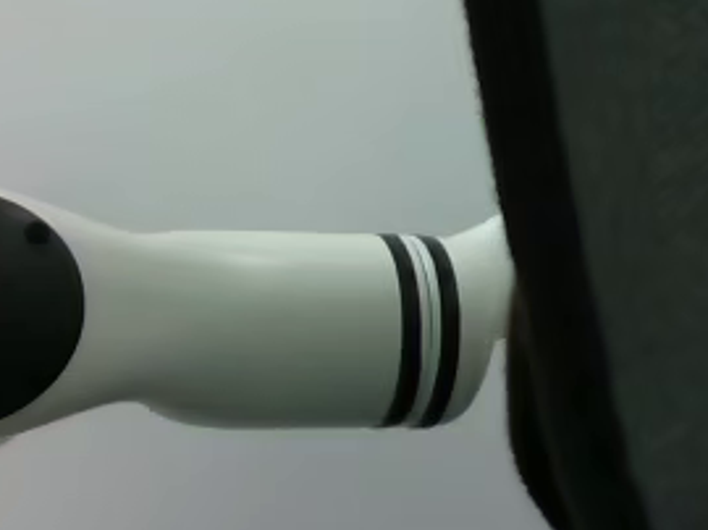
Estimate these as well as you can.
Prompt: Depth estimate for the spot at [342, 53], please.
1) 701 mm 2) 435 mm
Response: 1

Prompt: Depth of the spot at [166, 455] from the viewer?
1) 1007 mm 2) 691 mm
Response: 2

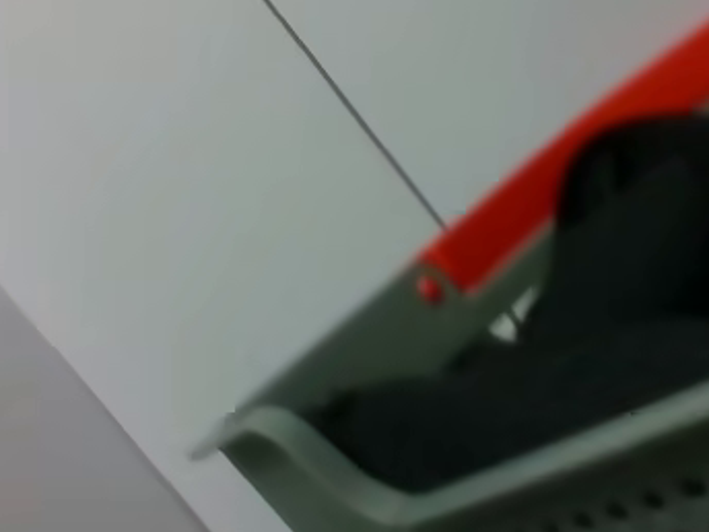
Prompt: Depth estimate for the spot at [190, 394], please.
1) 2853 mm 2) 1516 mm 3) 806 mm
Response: 3

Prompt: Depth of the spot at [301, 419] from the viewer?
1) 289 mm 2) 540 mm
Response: 1

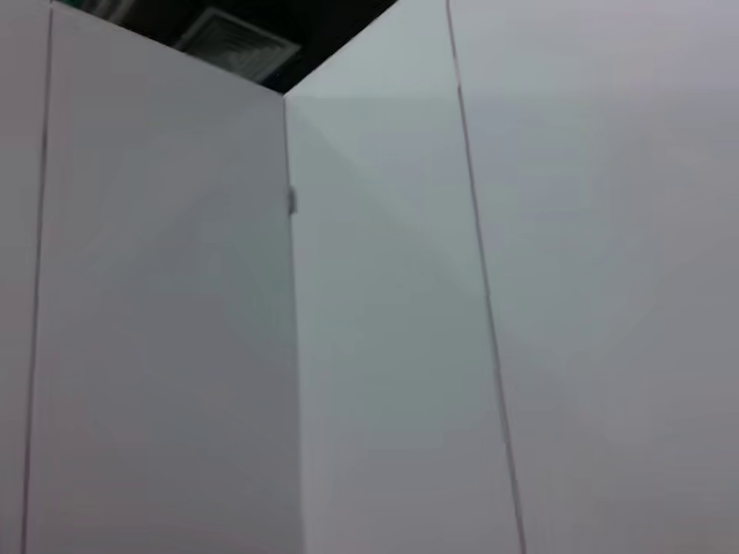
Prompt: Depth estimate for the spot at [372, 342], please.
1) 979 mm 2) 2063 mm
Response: 1

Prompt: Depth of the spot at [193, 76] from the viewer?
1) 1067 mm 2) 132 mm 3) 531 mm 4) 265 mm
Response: 1

